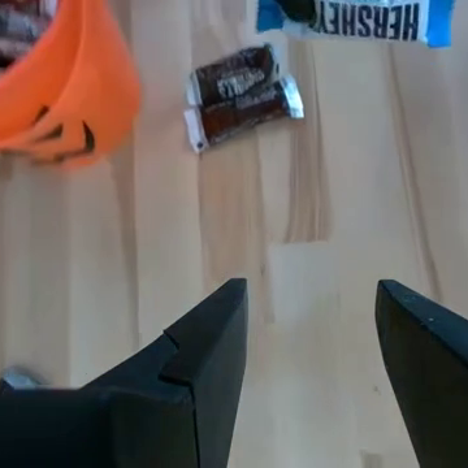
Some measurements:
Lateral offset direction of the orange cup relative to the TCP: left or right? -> Left
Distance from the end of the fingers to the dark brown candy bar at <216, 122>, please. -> About 20.6 centimetres
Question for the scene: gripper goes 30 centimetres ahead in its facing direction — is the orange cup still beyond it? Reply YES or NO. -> NO
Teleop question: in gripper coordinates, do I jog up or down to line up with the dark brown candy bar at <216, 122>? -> Up
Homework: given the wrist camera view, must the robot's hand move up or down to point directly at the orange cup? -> Up
